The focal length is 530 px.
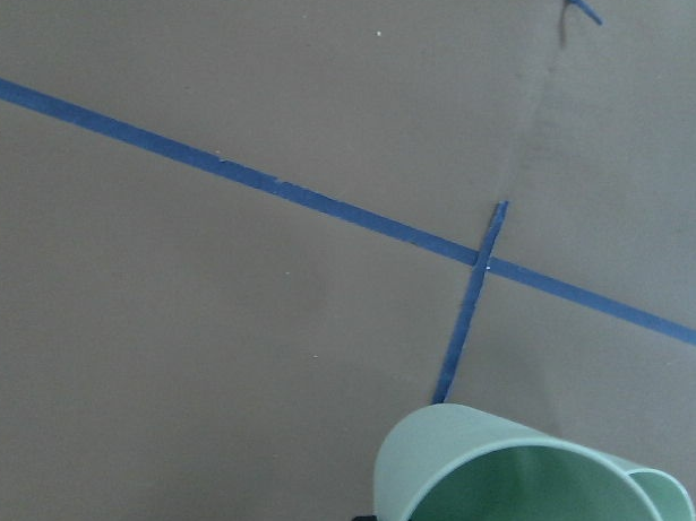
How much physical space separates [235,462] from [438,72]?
0.260 meters

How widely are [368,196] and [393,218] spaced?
0.020 meters

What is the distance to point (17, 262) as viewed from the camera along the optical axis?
0.268 metres

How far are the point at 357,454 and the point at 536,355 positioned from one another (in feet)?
0.437

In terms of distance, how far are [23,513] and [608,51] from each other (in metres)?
0.445

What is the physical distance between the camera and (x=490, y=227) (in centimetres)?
33.2

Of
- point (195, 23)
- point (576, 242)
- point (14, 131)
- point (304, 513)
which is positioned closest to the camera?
point (14, 131)

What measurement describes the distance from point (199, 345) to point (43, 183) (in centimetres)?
11.6

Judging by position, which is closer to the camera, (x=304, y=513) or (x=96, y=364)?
(x=96, y=364)

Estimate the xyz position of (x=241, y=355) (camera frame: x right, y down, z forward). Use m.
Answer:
(-0.060, 0.054, 0.296)

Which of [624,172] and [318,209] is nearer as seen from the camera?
[318,209]

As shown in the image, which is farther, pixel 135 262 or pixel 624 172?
pixel 624 172

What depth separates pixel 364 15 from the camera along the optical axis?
1.018 ft

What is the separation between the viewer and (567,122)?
0.345 m

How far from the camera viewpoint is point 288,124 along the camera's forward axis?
0.300 metres

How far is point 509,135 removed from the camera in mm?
335

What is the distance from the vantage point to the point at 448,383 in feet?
1.075

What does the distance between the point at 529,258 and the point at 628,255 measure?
77 mm

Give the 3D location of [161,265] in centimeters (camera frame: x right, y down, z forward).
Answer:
(-10.1, 0.2, 28.5)

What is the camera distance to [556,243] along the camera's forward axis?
0.345 m

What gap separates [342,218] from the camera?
1.012 ft

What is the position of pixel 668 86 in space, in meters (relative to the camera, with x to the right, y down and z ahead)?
(0.221, -0.121, 0.364)

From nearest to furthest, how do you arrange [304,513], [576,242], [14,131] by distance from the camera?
[14,131] < [304,513] < [576,242]
